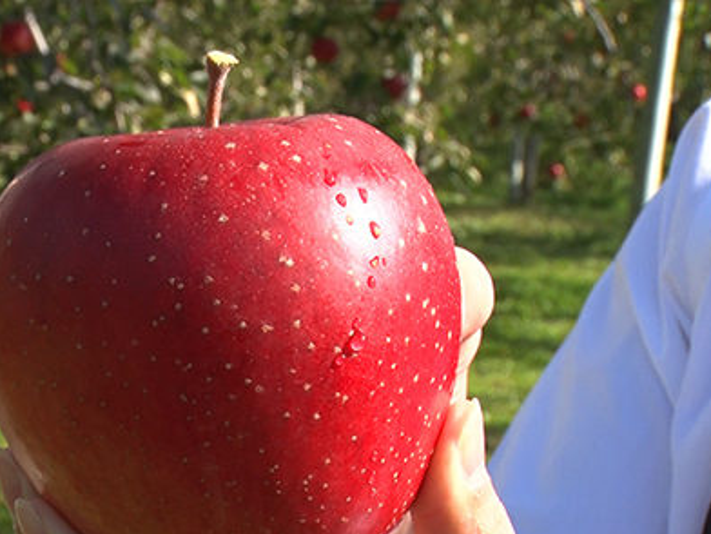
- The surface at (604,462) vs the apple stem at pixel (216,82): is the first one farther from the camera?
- Yep.
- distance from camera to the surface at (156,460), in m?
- ~0.403 m.
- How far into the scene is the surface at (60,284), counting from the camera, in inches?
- ~15.7 in.
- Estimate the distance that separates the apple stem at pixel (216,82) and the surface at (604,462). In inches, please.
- ~6.1 in.
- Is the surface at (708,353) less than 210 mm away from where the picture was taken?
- Nope.
